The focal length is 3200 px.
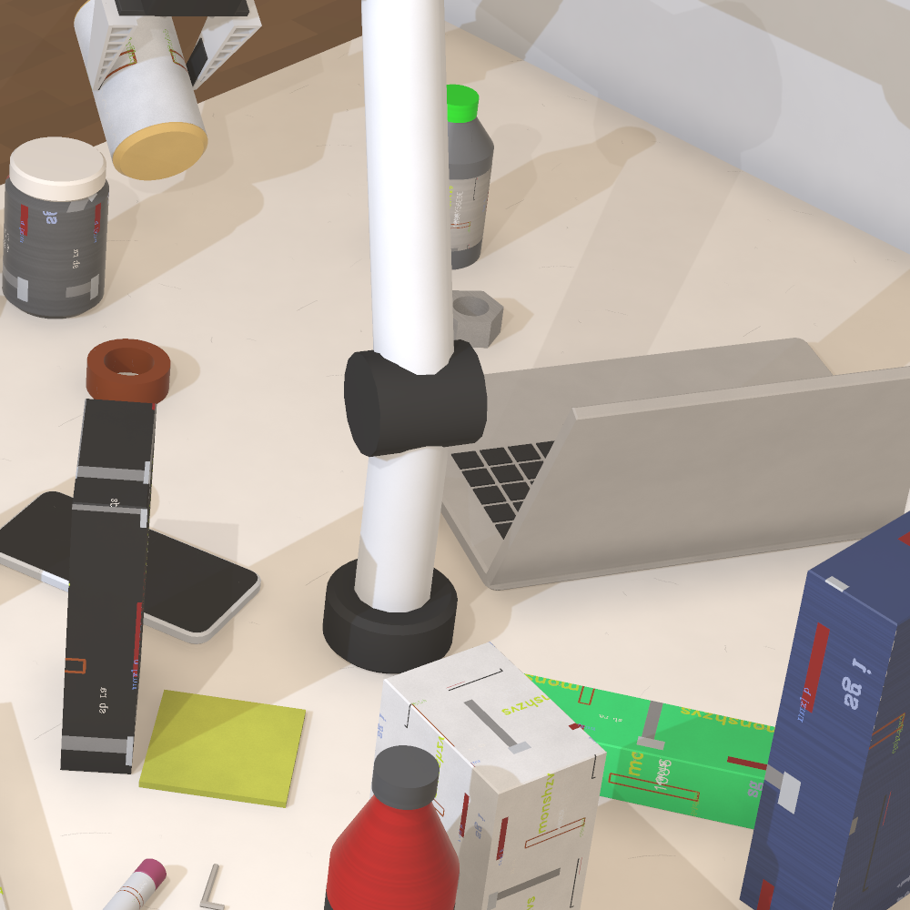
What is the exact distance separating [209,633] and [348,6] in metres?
2.570

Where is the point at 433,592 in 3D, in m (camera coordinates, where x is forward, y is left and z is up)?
(1.832, 0.012, -0.079)

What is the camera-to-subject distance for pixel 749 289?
2213mm

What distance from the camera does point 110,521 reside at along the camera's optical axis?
1.631m

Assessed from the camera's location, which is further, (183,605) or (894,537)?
(183,605)

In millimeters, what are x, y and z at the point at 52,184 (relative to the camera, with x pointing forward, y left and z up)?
(2030, 255, 172)

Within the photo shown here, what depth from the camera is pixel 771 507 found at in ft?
6.247

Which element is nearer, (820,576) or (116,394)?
(820,576)

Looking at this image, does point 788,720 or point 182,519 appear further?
point 182,519

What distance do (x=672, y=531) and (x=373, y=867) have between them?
18.97 inches

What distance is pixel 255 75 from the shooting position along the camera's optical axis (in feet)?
13.484

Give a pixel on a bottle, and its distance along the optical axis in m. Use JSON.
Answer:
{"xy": [396, 843], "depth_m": 1.462}

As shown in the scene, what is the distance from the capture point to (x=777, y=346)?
2134mm

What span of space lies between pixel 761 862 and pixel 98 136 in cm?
242.2

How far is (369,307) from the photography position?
2.143 m

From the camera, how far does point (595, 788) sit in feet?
5.074

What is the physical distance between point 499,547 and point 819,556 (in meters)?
0.203

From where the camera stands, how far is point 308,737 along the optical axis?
5.803 ft
